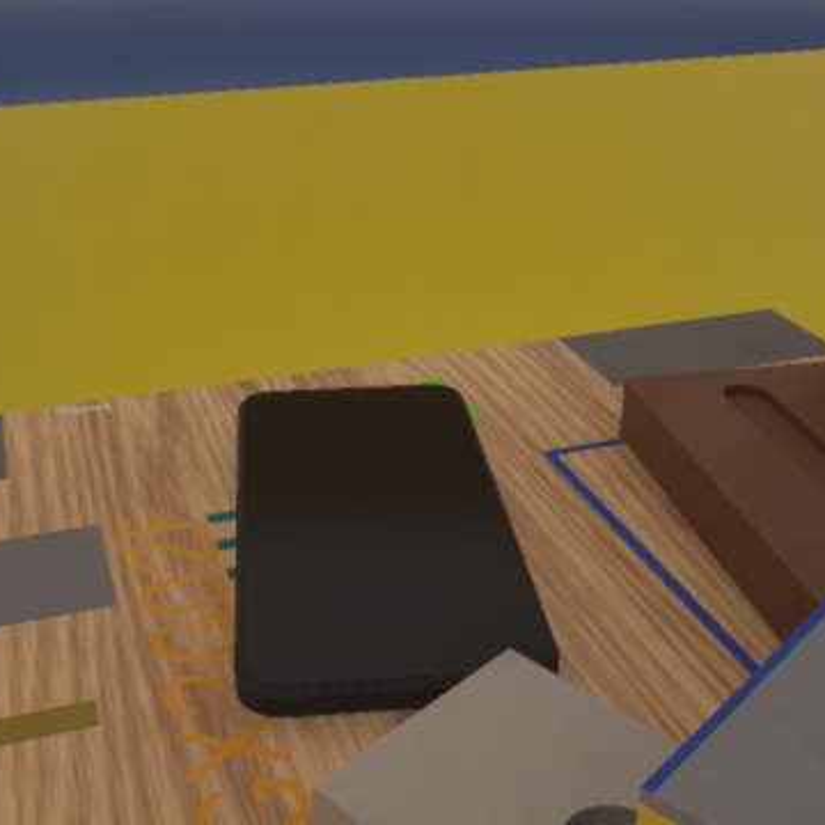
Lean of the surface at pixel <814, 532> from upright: 90 deg
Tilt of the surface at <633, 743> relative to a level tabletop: 0 deg
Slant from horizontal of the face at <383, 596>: 0 deg
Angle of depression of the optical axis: 27 deg
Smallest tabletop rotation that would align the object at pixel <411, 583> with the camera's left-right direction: 83 deg
